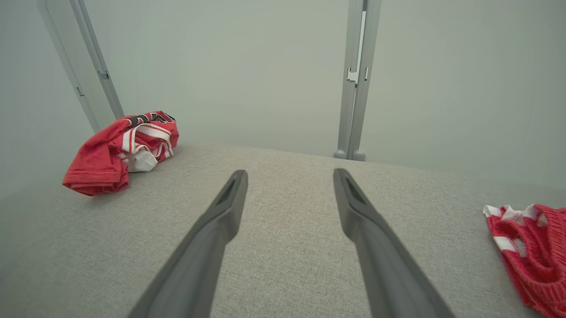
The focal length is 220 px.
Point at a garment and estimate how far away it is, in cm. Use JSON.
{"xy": [134, 144], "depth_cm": 33.3}
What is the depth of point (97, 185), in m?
0.28
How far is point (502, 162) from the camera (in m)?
0.54
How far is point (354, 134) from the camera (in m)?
0.62
